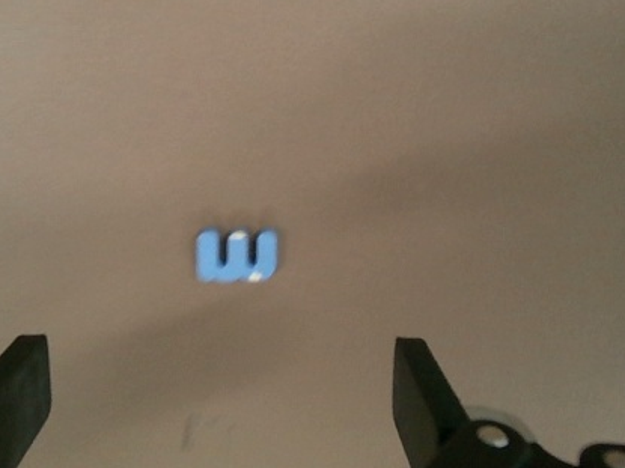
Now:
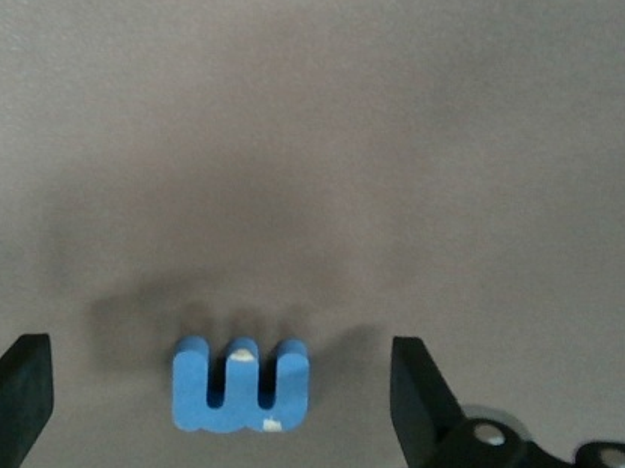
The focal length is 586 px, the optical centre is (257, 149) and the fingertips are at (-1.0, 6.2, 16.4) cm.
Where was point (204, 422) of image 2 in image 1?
[215, 274]
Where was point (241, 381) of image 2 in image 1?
[237, 252]
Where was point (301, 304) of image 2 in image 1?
[272, 207]
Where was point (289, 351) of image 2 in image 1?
[265, 232]
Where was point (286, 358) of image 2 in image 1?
[263, 236]
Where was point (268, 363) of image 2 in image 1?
[253, 240]
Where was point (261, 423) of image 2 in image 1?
[248, 276]
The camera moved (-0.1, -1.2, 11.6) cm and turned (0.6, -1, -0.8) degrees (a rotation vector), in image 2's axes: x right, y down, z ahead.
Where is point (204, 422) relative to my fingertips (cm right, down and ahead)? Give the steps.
Same point in image 1: (215, 274)
Lens distortion: small
Corrected for the turn = (215, 274) rotated by (-0.6, 1, 0.8) degrees = (223, 280)
Disparity in y = 280 − 422 = -142 px
Pixels from centre = 280 − 149 = 131 px
Depth = (focal length × move down − pixels from centre × move ahead) / disparity = (586 × (-1.2) − 131 × 11.6) / (-142) = (-703.2 − 1519.6) / (-142) = -2222.8 / (-142) = 15.7 cm
Right of the camera = (x − centre x) × depth / focal length = (204 − 257) × 15.7 / 586 = -1.4 cm
Down from the camera = (y − centre y) × depth / focal length = (422 − 149) × 15.7 / 586 = 7.3 cm
From the fingertips = (right, down, depth) − fingertips = (-1.4, 7.3, 15.7) − (-1.0, 6.2, 16.4) = (-0.4, 1.1, -0.7) cm
Between the fingers? maybe
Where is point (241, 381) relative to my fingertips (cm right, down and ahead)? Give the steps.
Same point in image 1: (237, 252)
Lens distortion: small
Corrected for the turn = (237, 252) rotated by (-0.6, 1, 0.8) degrees = (246, 258)
Disparity in y = 258 − 381 = -123 px
Pixels from centre = 258 − 149 = 109 px
Depth = (focal length × move down − pixels from centre × move ahead) / disparity = (586 × (-1.2) − 109 × 11.6) / (-123) = (-703.2 − 1264.4) / (-123) = -1967.6 / (-123) = 16.0 cm
Right of the camera = (x − centre x) × depth / focal length = (241 − 257) × 16.0 / 586 = -0.4 cm
Down from the camera = (y − centre y) × depth / focal length = (381 − 149) × 16.0 / 586 = 6.3 cm
From the fingertips = (right, down, depth) − fingertips = (-0.4, 6.3, 16.0) − (-1.0, 6.2, 16.4) = (0.6, 0.1, -0.4) cm
Between the fingers? yes
